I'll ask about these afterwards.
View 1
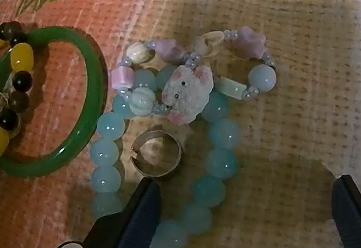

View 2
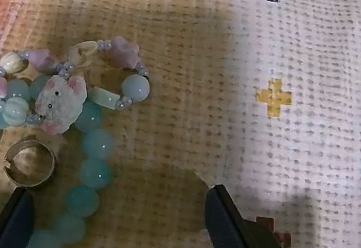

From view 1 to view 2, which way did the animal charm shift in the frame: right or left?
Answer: left
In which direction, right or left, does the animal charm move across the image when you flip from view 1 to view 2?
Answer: left
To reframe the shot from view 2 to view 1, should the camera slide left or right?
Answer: left
